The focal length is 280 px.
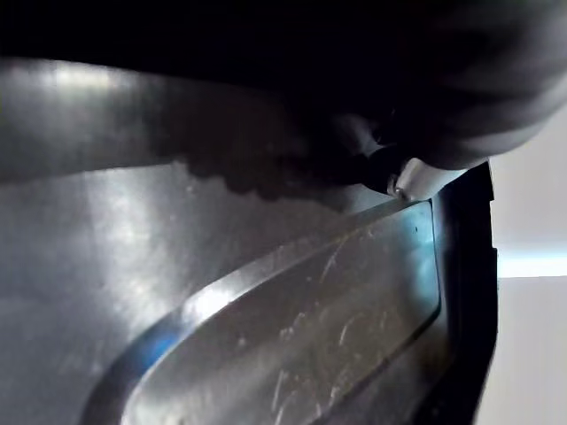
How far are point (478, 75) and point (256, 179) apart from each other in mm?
54

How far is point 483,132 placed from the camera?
0.061 m

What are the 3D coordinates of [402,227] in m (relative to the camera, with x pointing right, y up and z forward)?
(0.054, 0.001, 0.133)

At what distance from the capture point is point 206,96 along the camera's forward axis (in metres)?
0.067

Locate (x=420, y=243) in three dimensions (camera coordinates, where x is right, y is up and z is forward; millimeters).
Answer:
(69, -8, 147)

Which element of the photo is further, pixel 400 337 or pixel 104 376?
pixel 400 337

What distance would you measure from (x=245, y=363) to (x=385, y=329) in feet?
0.243

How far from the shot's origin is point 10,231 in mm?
47

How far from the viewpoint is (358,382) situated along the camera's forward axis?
0.377 feet

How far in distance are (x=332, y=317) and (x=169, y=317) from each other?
6.0 centimetres

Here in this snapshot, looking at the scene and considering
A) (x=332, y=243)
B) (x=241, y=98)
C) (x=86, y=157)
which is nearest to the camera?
(x=86, y=157)

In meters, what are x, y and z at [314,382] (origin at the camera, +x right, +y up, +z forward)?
(0.009, -0.055, 0.099)

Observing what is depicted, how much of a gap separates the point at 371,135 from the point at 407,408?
0.456 ft

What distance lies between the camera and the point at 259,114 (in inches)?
3.06

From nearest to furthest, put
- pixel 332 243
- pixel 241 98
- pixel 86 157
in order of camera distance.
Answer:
pixel 86 157 < pixel 241 98 < pixel 332 243

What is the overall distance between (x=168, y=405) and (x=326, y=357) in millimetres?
56

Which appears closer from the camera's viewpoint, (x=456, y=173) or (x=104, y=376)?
(x=104, y=376)

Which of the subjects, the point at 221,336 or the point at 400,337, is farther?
the point at 400,337

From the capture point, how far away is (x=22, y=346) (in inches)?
1.94

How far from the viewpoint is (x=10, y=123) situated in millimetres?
46

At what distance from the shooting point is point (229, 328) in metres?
0.075

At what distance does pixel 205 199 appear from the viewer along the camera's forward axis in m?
0.069
